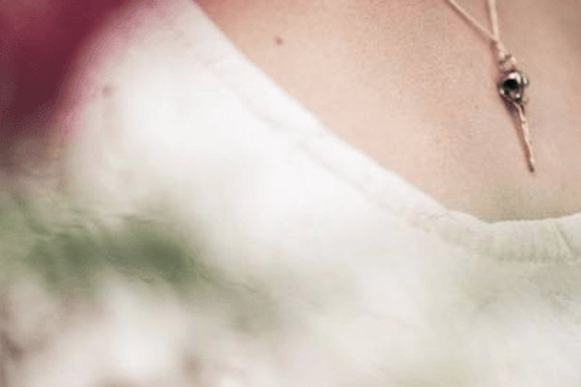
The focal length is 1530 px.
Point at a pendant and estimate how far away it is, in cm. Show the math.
Position in the image: (516, 101)
Edges: (506, 56), (533, 171)
Span in the image = sqrt((533 - 506)^2 + (171 - 56)^2) = 118 px
Real span ≈ 4.0 cm
Depth = focal length * real span / span in the image = 1530 * 4.0 / 118 = 51.9 cm
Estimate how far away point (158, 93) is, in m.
0.440
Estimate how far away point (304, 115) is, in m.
0.451
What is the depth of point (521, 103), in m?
0.521
